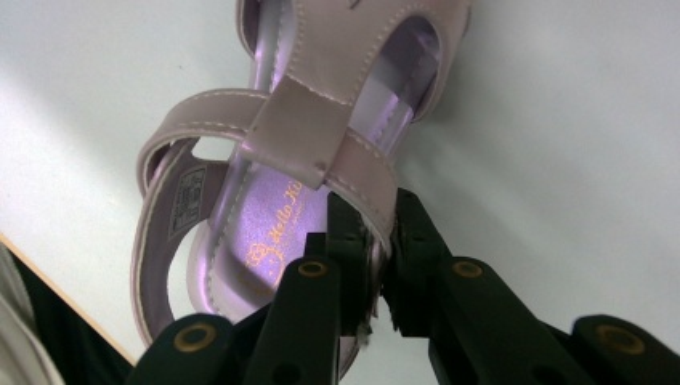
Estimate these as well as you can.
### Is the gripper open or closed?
The gripper is closed, or nearly so, on a strap.

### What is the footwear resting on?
The sandal is on a white surface that looks like a tabletop.

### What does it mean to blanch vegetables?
Boil them briefly, then cool them quickly

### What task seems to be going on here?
Handling a sandal's strap

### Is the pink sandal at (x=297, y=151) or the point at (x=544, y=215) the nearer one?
pink sandal at (x=297, y=151)

